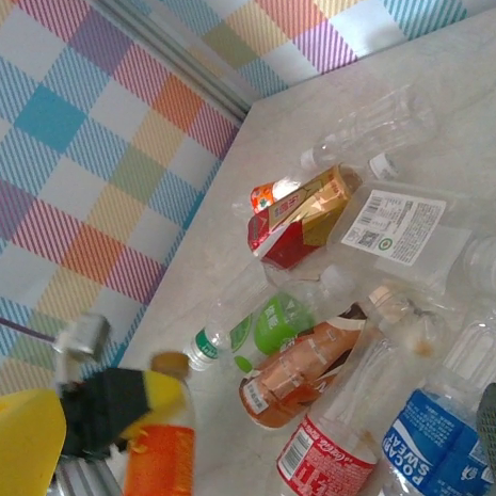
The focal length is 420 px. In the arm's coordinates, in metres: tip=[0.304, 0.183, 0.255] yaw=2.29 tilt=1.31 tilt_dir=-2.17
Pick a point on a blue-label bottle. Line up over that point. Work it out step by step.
Blue-label bottle: pixel (440, 446)
Spot straight below the gripper: right of the picture
Offset right in the picture ~ -0.038 m
Offset up in the picture ~ 0.043 m
Picture right, in the arm's axes = (cos(yaw), sin(yaw)) = (cos(2.29), sin(2.29)) = (-0.659, 0.752)
Picture up, in the arm's axes = (-sin(yaw), cos(yaw)) = (-0.752, -0.659)
Move = offset right * picture right + offset up * picture up = -0.038 * (-0.659, 0.752) + 0.043 * (-0.752, -0.659) = (-0.007, -0.057) m
Goal = tip + move = (0.304, 0.183) + (-0.007, -0.057) = (0.297, 0.126) m
Length of the move = sqrt((-0.007)**2 + (-0.057)**2) = 0.057 m
Already lined up (within 0.02 m)? 0.057 >= 0.02, so no
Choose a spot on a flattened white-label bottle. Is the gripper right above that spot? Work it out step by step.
Flattened white-label bottle: pixel (392, 221)
Spot straight below the gripper: right of the picture
Offset right in the picture ~ -0.030 m
Offset up in the picture ~ 0.228 m
Picture right, in the arm's axes = (cos(yaw), sin(yaw)) = (cos(2.29), sin(2.29)) = (-0.659, 0.752)
Picture up, in the arm's axes = (-sin(yaw), cos(yaw)) = (-0.752, -0.659)
Move = offset right * picture right + offset up * picture up = -0.030 * (-0.659, 0.752) + 0.228 * (-0.752, -0.659) = (-0.152, -0.173) m
Goal = tip + move = (0.304, 0.183) + (-0.152, -0.173) = (0.152, 0.010) m
Length of the move = sqrt((-0.152)**2 + (-0.173)**2) = 0.230 m
Lined up (within 0.02 m)? 0.230 >= 0.02, so no
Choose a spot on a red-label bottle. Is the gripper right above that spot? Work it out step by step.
Red-label bottle: pixel (317, 462)
Spot straight below the gripper: right of the picture
Offset right in the picture ~ -0.129 m
Offset up in the picture ~ 0.053 m
Picture right, in the arm's axes = (cos(yaw), sin(yaw)) = (cos(2.29), sin(2.29)) = (-0.659, 0.752)
Picture up, in the arm's axes = (-sin(yaw), cos(yaw)) = (-0.752, -0.659)
Move = offset right * picture right + offset up * picture up = -0.129 * (-0.659, 0.752) + 0.053 * (-0.752, -0.659) = (0.045, -0.132) m
Goal = tip + move = (0.304, 0.183) + (0.045, -0.132) = (0.349, 0.051) m
Length of the move = sqrt(0.045**2 + (-0.132)**2) = 0.139 m
Lined up (within 0.02 m)? 0.139 >= 0.02, so no
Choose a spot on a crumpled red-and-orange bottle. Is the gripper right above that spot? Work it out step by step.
Crumpled red-and-orange bottle: pixel (296, 211)
Spot straight below the gripper: right of the picture
Offset right in the picture ~ -0.123 m
Offset up in the picture ~ 0.302 m
Picture right, in the arm's axes = (cos(yaw), sin(yaw)) = (cos(2.29), sin(2.29)) = (-0.659, 0.752)
Picture up, in the arm's axes = (-sin(yaw), cos(yaw)) = (-0.752, -0.659)
Move = offset right * picture right + offset up * picture up = -0.123 * (-0.659, 0.752) + 0.302 * (-0.752, -0.659) = (-0.146, -0.292) m
Goal = tip + move = (0.304, 0.183) + (-0.146, -0.292) = (0.158, -0.109) m
Length of the move = sqrt((-0.146)**2 + (-0.292)**2) = 0.326 m
Lined up (within 0.02 m)? 0.326 >= 0.02, so no
